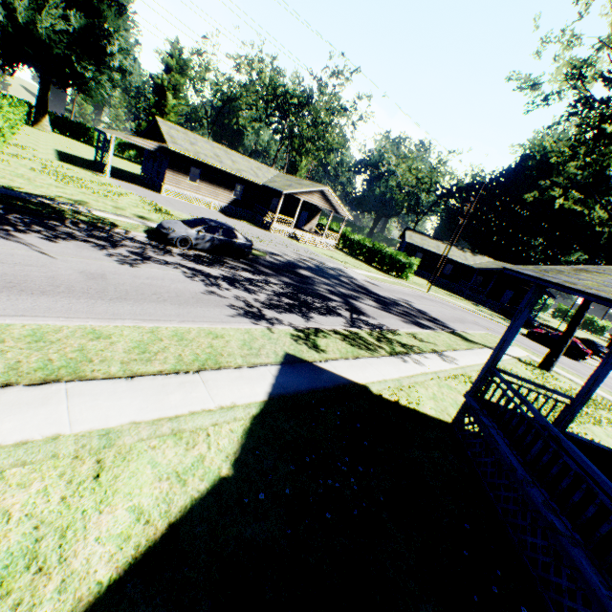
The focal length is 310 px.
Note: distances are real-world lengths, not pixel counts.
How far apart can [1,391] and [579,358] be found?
3710 centimetres

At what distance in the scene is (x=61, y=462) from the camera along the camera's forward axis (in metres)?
4.03

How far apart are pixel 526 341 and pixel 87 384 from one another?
106 feet

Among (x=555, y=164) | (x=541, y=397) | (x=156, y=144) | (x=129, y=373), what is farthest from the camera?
(x=156, y=144)

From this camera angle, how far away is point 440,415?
8953 millimetres

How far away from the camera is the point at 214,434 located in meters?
5.35

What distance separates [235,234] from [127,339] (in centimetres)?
1090

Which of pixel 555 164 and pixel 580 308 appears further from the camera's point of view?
pixel 555 164

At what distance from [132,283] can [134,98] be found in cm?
9455

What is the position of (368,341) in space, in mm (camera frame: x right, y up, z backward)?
(2506, -1435, -12242)

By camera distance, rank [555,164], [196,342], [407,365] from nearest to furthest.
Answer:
[196,342], [407,365], [555,164]

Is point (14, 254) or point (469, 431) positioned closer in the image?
point (469, 431)

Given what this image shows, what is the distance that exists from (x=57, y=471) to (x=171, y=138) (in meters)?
32.6

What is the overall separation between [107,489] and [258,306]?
823 centimetres

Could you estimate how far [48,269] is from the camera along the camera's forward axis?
8586mm

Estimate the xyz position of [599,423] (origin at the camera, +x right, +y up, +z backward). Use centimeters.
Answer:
(1301, -520, -1359)

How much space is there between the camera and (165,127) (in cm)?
3039

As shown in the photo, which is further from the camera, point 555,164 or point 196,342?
point 555,164

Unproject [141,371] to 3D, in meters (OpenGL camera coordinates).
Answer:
(-3.23, -1.28, -5.99)

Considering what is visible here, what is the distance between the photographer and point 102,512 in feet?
12.1

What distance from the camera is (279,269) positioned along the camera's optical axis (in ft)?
61.6

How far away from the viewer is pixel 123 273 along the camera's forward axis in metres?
10.2

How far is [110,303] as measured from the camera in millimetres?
8109
